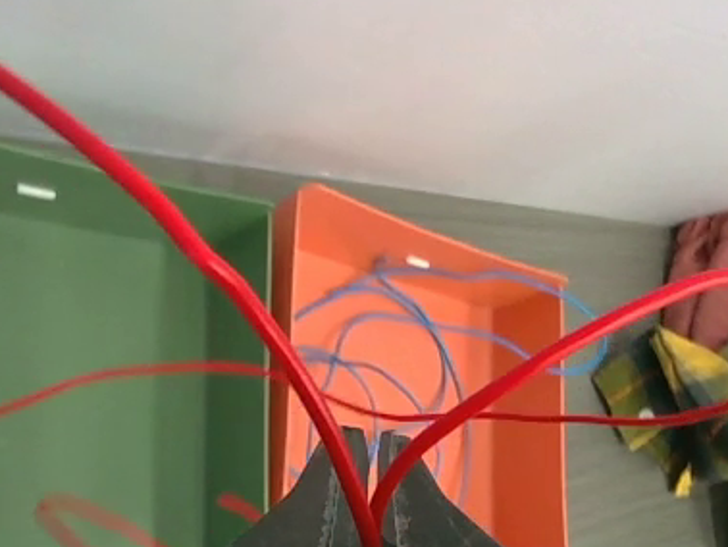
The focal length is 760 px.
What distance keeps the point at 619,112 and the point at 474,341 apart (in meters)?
0.16

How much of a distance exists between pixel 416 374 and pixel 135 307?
168mm

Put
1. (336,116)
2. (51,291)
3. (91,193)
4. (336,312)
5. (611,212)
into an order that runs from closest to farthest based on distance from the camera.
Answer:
(91,193) → (51,291) → (336,116) → (336,312) → (611,212)

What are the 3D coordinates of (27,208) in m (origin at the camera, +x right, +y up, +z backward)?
(-0.139, 0.026, -0.319)

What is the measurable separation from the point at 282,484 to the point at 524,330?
0.21 meters

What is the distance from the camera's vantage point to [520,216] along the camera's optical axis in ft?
1.76

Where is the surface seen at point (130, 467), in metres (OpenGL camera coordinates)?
(-0.103, -0.085, -0.328)

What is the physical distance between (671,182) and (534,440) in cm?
22.0

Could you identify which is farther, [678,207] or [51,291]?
[678,207]

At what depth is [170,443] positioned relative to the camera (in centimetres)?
34.1

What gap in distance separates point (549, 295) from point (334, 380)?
0.466 feet

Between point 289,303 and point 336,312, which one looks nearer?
point 289,303

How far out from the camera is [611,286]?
583mm

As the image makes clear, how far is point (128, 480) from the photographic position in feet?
1.07

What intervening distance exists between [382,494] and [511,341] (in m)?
0.38

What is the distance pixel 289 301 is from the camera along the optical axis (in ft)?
1.09

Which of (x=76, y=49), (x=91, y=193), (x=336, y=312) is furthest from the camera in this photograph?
(x=336, y=312)

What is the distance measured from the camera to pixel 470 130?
1.308ft

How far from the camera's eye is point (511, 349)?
0.47 m

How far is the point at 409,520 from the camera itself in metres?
0.09

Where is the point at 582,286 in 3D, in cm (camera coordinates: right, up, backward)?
(16.3, -1.0, -56.1)

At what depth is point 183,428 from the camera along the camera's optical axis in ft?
1.14
